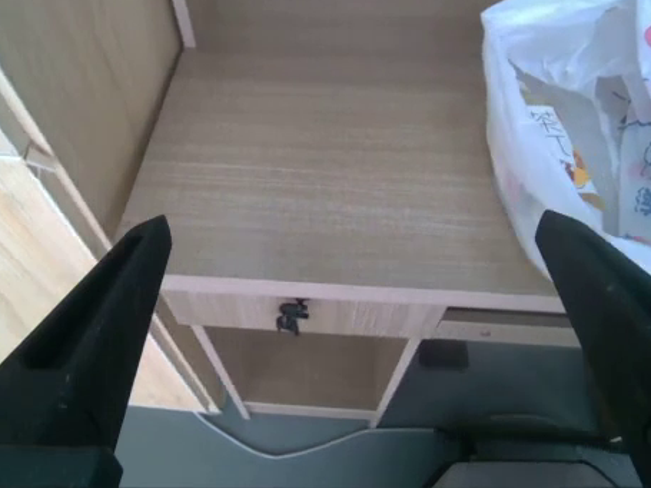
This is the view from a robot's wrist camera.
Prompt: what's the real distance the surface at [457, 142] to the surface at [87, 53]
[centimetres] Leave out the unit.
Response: 36.7

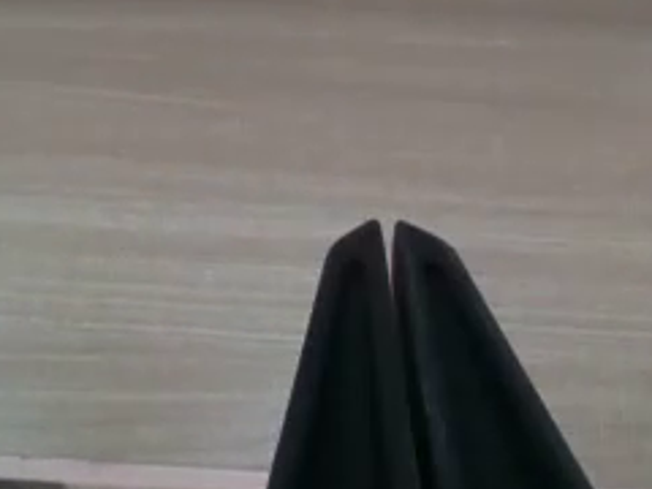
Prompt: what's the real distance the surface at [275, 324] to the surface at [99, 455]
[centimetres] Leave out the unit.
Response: 9.9

